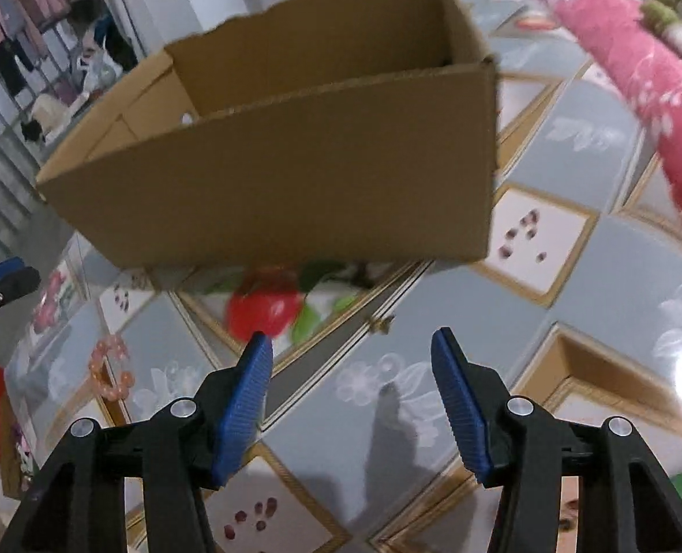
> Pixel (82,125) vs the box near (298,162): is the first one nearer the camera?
No
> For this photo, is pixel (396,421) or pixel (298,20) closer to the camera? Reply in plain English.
Pixel (396,421) sits closer.
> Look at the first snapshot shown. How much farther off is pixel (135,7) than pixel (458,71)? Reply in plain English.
By about 1050 mm.
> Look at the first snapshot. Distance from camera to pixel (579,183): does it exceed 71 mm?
Yes
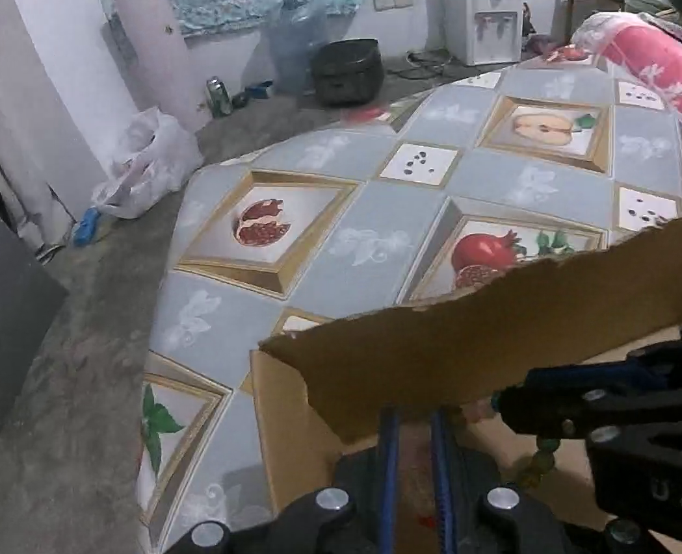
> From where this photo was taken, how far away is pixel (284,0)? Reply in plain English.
Estimated at 1355 mm.
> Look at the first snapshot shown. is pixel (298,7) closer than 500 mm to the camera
Yes
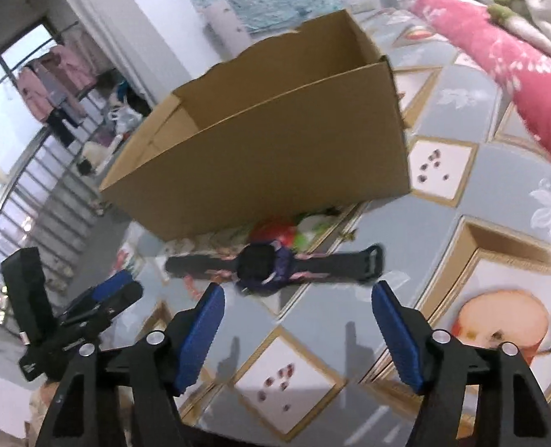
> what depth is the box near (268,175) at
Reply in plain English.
It's about 198 mm away.
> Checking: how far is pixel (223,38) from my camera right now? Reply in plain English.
It's roughly 1529 mm from the lens.
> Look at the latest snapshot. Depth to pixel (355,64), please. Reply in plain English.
Pixel (355,64) sits about 286 mm away.
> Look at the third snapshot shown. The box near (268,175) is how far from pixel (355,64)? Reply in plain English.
Around 230 mm, point to point.
